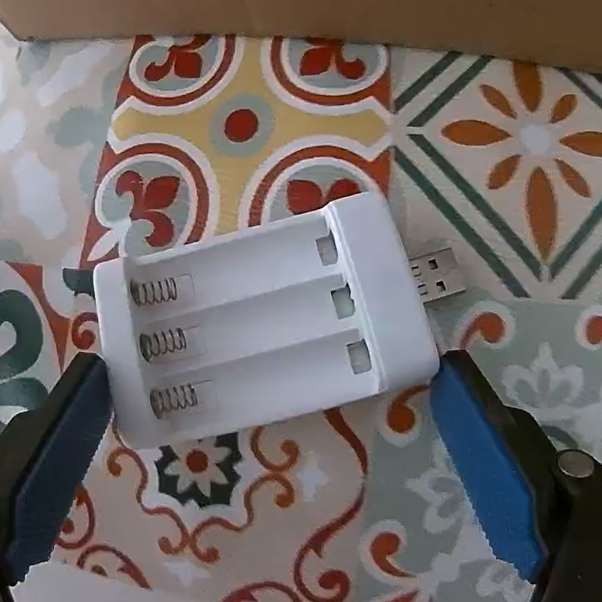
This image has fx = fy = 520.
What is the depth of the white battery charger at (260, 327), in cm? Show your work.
Physical size: about 4.5 cm
Edges: (235, 234), (285, 419)
Size in the image = sqrt((285 - 235)^2 + (419 - 234)^2) = 192 px
Depth = focal length * physical size / size in the image = 520 * 4.5 / 192 = 12.2 cm
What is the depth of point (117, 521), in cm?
12.6
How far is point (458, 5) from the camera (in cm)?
13.1
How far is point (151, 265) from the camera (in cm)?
12.2
